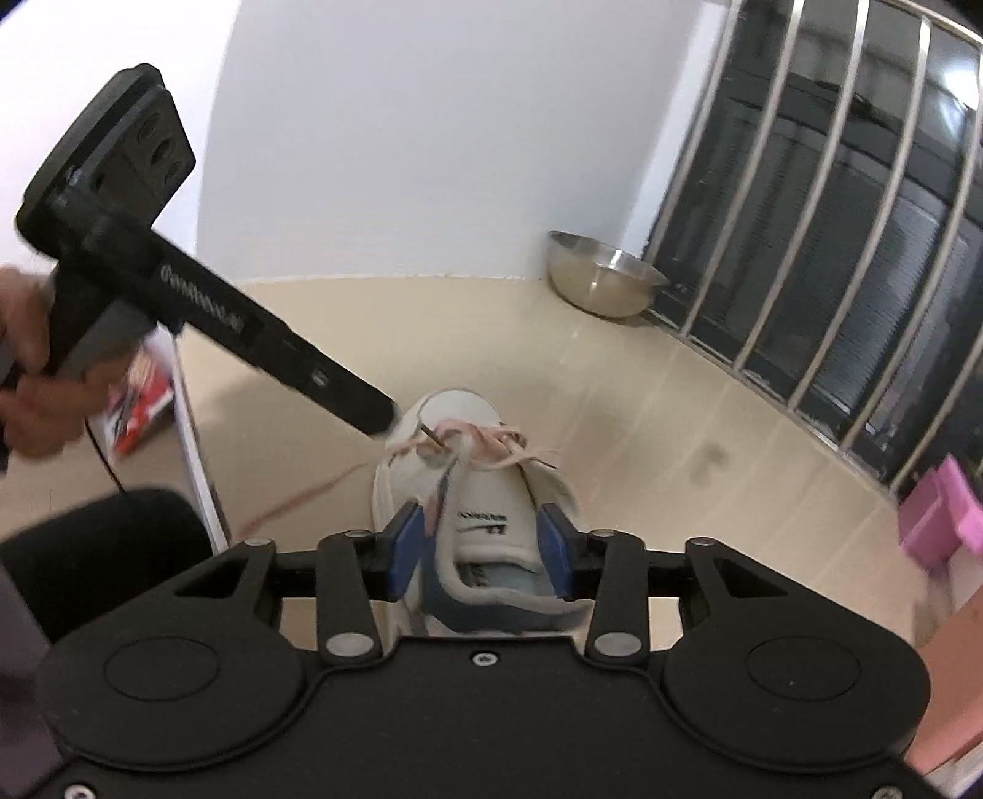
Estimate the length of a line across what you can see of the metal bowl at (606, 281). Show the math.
Actual size ≈ 20.2 cm
Opposite edges: (546, 258), (652, 299)
Size in the image = sqrt((652 - 546)^2 + (299 - 258)^2) = 114 px
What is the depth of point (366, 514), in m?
0.303
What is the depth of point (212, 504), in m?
0.265
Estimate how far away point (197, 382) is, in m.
0.359
